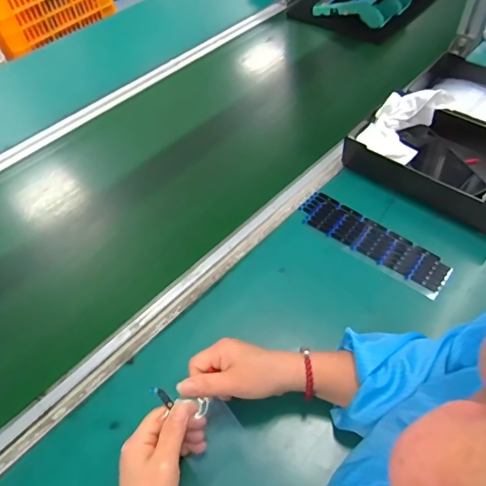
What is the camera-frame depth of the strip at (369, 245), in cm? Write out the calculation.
Edges: (305, 200), (445, 284)
Physical span parallel to the image plane ≈ 22.8 cm
Span in pixels = √((445 - 305)² + (284 - 200)²) = 163 px
Focal length ≈ 430 px
Distance from the camera = focal length × physical span / span in pixels = 430 × 22.8 / 163 = 60.1 cm
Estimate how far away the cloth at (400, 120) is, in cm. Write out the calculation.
Edges: (441, 89), (388, 159)
Physical span parallel to the image plane ≈ 13.8 cm
Span in pixels = √((441 - 388)² + (159 - 89)²) = 88 px
Distance from the camera = focal length × physical span / span in pixels = 430 × 13.8 / 88 = 67.4 cm
